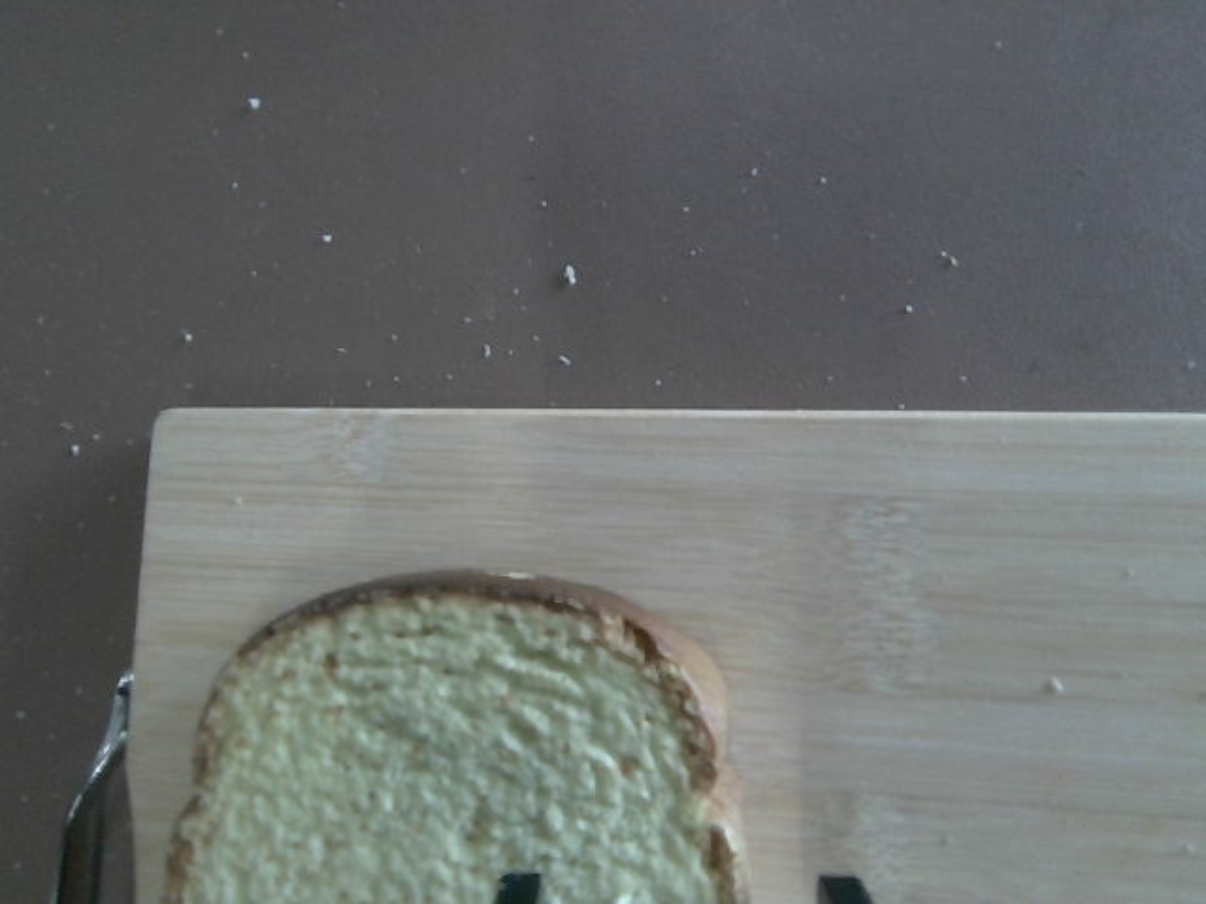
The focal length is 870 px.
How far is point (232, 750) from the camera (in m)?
0.168
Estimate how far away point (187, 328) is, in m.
0.222
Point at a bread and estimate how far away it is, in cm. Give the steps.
Position in the image: (443, 754)
Opposite edges: (196, 737), (728, 737)
Span in pixels = 728 - 196 = 532 px
Real span ≈ 10.3 cm
Depth = focal length × real span / span in pixels = 870 × 10.3 / 532 = 16.8 cm
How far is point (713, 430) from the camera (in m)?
0.180
